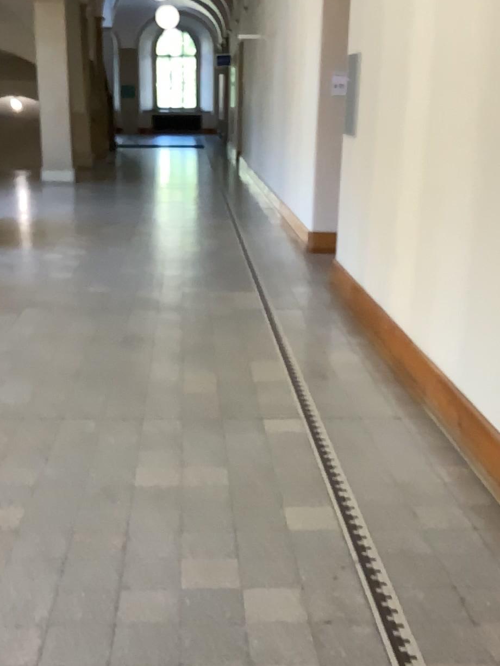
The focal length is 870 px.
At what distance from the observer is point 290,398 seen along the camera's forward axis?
4610mm

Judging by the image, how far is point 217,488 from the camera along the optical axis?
3551 millimetres

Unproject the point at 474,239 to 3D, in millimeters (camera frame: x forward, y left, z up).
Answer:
(3952, -990, 408)

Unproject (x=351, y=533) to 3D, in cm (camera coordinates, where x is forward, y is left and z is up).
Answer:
(322, -38, -74)

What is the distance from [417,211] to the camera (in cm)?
488

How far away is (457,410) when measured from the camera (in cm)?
411

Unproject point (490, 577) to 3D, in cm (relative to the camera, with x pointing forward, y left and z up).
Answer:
(293, -81, -82)

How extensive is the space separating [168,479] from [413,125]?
2.58 m

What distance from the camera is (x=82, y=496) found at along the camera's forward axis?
3430 millimetres

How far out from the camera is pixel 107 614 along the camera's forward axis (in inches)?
104

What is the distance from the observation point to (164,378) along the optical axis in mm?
4887

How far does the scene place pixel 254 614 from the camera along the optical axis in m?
2.68

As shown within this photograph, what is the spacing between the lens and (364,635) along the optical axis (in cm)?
259
